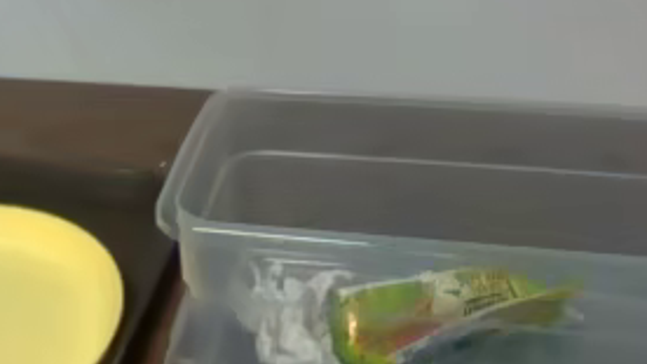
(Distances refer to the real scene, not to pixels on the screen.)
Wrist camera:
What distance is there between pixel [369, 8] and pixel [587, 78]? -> 17 cm
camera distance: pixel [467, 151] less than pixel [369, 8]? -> Yes
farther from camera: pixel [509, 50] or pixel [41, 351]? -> Pixel [509, 50]
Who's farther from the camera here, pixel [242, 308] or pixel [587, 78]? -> Pixel [587, 78]
